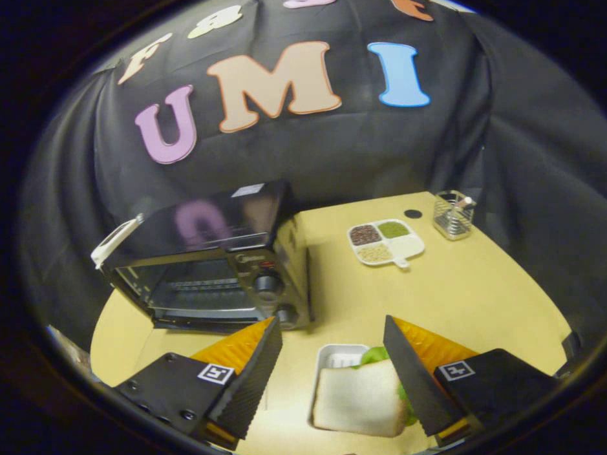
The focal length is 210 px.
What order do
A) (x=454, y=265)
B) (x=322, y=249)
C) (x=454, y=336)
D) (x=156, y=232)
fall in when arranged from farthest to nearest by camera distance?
(x=322, y=249), (x=454, y=265), (x=156, y=232), (x=454, y=336)

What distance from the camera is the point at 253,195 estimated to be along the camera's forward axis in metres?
0.348

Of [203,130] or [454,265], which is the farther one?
[203,130]

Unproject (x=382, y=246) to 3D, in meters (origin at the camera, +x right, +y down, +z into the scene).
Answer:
(0.172, 0.048, 0.441)

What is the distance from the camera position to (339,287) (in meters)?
0.378

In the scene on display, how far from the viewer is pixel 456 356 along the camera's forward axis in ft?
0.207

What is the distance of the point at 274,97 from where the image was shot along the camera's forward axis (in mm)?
524

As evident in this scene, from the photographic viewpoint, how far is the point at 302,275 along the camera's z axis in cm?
30.0

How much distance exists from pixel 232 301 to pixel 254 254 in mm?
215

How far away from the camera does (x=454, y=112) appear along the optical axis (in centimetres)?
49.4

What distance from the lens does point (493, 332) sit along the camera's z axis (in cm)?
19.8

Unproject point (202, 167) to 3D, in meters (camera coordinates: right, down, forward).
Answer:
(-0.363, -0.241, 0.661)

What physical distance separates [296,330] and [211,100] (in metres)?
0.750

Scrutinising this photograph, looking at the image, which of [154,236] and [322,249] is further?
[322,249]

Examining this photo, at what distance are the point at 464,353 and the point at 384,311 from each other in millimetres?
266

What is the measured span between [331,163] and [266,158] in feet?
0.705

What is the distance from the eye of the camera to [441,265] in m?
0.358
